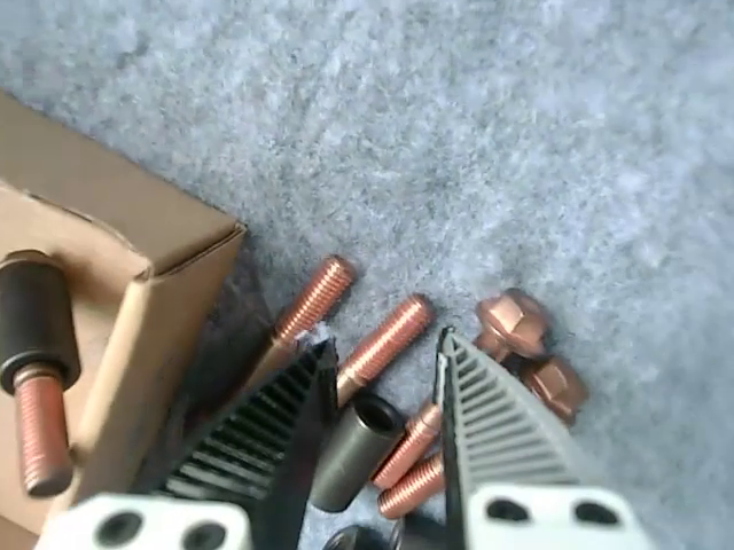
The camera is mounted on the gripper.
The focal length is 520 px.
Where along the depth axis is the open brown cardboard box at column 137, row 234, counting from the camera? 4.1 inches
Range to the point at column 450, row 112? 5.0 inches
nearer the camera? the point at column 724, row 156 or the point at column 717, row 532 The point at column 724, row 156
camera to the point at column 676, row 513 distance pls 6.1 inches
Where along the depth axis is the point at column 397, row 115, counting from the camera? 5.1 inches
